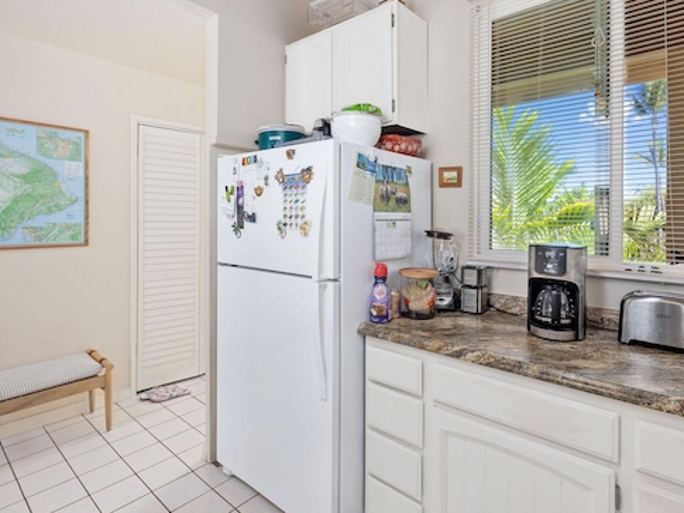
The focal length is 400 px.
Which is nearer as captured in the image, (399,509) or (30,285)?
(399,509)

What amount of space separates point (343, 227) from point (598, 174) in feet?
3.58

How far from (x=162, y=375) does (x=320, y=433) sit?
7.12 feet

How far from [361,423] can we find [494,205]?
1186 millimetres

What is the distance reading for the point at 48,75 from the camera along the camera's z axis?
2626 millimetres

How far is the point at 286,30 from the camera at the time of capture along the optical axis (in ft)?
7.98

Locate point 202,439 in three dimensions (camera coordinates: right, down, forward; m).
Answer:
(-0.85, 1.12, 2.53)

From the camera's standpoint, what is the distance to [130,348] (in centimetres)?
310

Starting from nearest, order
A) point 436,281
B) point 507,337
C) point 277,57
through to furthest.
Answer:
point 507,337
point 436,281
point 277,57

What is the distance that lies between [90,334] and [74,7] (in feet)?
6.65

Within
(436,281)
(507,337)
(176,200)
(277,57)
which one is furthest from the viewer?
(176,200)

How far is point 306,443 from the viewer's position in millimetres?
1648

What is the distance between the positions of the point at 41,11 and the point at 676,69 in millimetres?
3022

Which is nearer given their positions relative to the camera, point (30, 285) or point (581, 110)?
point (581, 110)

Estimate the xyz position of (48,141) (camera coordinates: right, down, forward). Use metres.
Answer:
(-1.87, -0.74, 2.66)

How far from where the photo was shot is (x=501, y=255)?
1.89 m

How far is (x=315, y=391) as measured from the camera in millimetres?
1603

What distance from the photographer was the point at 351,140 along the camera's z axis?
1743mm

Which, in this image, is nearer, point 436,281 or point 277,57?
point 436,281

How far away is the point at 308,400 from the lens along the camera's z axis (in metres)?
1.63

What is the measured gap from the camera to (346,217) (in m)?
1.55

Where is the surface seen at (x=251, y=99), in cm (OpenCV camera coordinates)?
(-50, -88, 225)

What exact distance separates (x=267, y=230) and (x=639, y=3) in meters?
1.75
